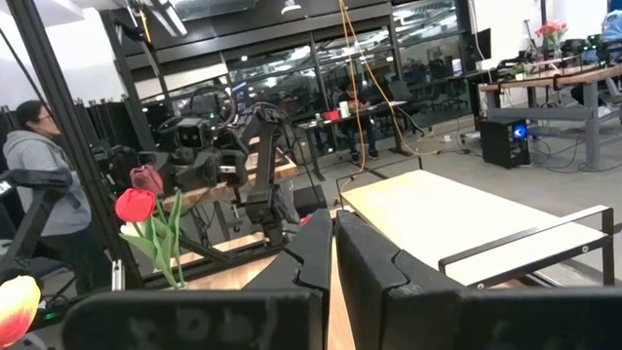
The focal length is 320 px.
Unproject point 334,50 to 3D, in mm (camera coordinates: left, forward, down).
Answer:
(-350, 4630, -1832)

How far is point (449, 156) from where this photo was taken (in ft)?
12.893

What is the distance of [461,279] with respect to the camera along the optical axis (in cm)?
33.2

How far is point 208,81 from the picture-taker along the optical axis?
455.4 cm

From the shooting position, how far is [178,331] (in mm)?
36

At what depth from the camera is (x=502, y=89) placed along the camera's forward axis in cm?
334.2

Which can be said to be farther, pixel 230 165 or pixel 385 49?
pixel 385 49

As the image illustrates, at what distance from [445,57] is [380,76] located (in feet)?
3.307

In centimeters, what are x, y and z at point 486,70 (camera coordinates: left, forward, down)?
(-200.9, 359.1, -119.2)

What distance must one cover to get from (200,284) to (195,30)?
4.469m

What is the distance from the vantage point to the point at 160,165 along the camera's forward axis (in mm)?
515

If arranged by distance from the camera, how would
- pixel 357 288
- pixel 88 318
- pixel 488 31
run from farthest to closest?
1. pixel 488 31
2. pixel 357 288
3. pixel 88 318

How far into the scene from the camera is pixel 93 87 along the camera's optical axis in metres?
3.429

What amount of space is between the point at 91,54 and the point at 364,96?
11.350 feet

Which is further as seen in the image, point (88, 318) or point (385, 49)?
point (385, 49)

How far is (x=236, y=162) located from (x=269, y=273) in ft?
1.677

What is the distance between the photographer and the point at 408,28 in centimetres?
465.9

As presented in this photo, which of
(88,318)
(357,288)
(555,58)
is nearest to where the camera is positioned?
(88,318)

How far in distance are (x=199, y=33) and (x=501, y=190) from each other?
417.0 centimetres

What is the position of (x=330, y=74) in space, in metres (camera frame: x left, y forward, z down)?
(-0.280, 4.678, -1.487)

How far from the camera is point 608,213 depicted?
33.7 centimetres

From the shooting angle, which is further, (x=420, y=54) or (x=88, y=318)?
(x=420, y=54)

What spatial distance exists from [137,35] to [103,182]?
187.2cm
